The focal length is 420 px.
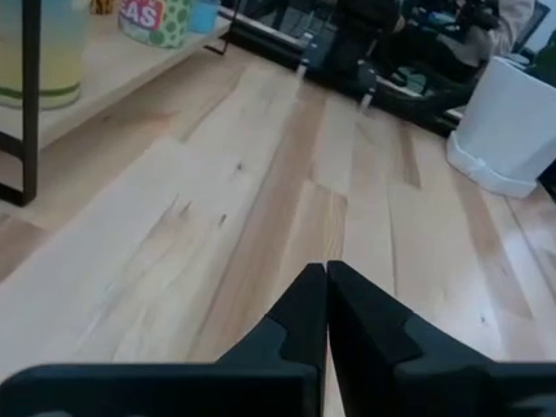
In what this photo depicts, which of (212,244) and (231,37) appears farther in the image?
(231,37)

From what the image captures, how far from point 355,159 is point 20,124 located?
328 millimetres

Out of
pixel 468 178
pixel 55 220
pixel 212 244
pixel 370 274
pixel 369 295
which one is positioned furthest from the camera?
pixel 468 178

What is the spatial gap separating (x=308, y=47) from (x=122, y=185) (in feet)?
1.46

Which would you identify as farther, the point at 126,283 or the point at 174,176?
the point at 174,176

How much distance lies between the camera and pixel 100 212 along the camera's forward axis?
0.27 meters

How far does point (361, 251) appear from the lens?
0.34 m

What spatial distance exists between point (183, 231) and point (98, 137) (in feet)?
0.38

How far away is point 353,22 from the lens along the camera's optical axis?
596 millimetres

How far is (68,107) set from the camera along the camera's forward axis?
266 mm

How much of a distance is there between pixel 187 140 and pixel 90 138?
0.08 meters

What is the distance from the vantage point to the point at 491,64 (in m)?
0.52

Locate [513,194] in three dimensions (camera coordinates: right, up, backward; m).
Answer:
(0.309, 0.019, -0.543)

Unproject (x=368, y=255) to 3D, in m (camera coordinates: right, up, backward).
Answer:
(0.072, -0.037, -0.336)

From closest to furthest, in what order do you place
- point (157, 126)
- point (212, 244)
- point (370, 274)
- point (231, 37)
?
point (212, 244) < point (370, 274) < point (157, 126) < point (231, 37)

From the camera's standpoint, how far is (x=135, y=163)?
32.2 cm

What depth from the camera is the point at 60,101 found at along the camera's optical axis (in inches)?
10.20

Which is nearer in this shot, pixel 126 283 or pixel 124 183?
pixel 126 283

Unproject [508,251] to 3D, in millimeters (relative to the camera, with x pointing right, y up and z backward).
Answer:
(239, -44, -429)

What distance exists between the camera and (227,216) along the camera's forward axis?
1.023 feet

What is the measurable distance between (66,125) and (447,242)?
0.33m

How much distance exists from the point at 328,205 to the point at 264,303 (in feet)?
0.46

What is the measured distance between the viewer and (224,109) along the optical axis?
44.8 cm
